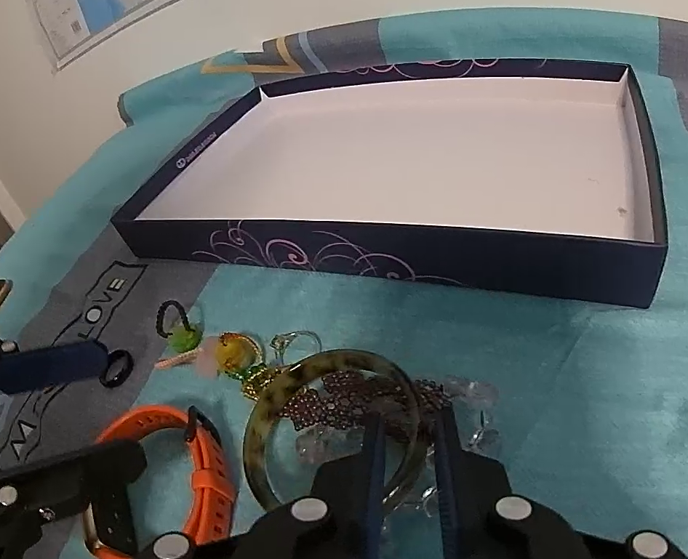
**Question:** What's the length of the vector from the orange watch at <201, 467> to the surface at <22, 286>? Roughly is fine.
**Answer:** 0.32 metres

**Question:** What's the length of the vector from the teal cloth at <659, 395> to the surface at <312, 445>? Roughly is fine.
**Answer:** 0.12 metres

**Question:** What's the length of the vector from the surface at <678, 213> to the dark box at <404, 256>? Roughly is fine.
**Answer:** 0.13 metres

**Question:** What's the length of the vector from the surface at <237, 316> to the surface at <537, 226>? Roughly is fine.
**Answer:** 0.14 metres

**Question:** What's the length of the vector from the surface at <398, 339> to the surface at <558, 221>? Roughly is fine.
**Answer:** 0.09 metres

